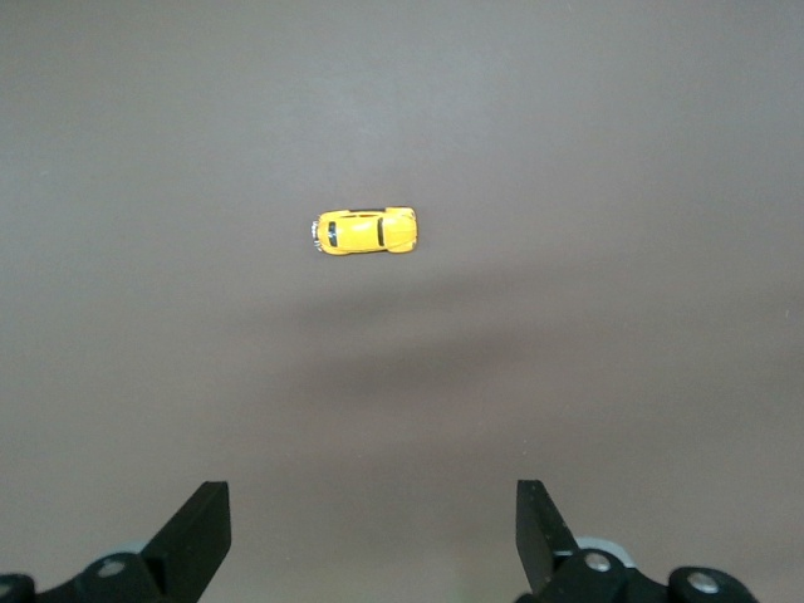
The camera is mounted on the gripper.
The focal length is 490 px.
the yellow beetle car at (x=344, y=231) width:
0.046 metres
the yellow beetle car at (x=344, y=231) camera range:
0.502 metres
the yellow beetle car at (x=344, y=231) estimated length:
0.111 metres
